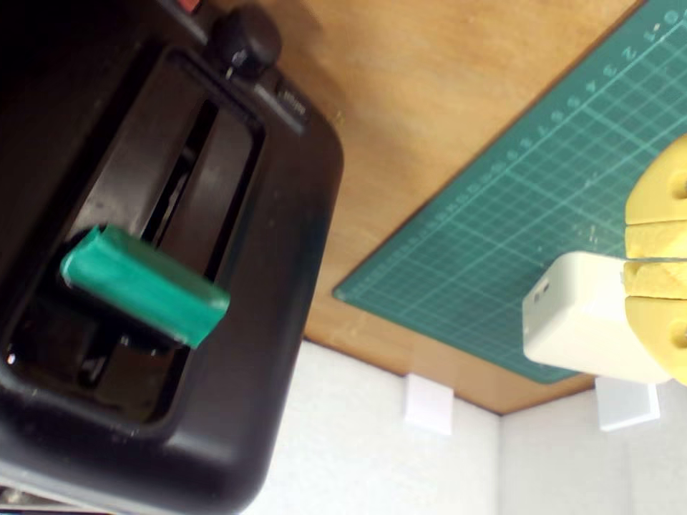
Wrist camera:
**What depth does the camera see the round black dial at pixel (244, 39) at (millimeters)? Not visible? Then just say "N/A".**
286

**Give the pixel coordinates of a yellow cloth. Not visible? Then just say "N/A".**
N/A

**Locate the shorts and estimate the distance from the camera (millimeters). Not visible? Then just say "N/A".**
N/A

